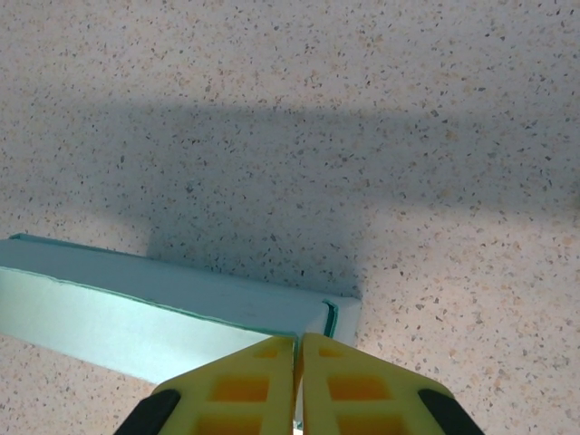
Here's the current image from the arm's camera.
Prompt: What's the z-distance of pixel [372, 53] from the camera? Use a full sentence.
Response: From the lens, pixel [372, 53] is about 222 mm away.

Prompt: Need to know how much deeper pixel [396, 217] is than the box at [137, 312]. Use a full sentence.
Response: Seen from the camera, pixel [396, 217] lies further off than the box at [137, 312] by about 80 mm.

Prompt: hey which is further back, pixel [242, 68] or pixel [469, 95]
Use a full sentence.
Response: For pixel [242, 68] versus pixel [469, 95], the deeper object is pixel [242, 68].

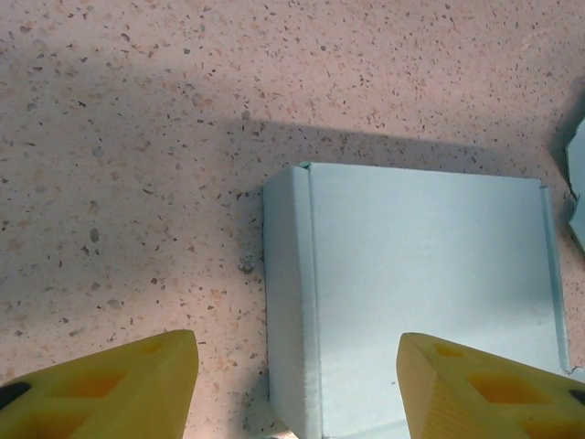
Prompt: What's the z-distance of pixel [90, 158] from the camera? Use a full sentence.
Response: From the lens, pixel [90, 158] is about 143 mm away.

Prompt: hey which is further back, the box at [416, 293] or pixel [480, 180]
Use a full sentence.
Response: For the box at [416, 293] versus pixel [480, 180], the deeper object is pixel [480, 180].

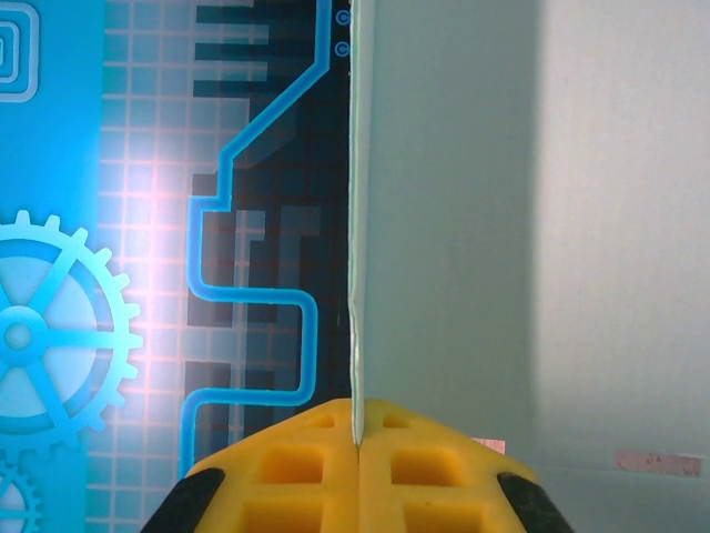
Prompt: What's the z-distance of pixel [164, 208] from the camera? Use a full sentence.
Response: From the lens, pixel [164, 208] is about 497 mm away.

